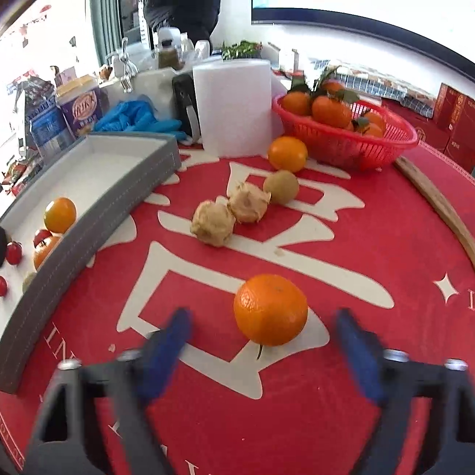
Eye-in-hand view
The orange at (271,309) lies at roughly 0.095 metres from the camera.
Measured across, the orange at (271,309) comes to 0.035 metres.
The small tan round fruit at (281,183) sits 0.161 metres from the camera.
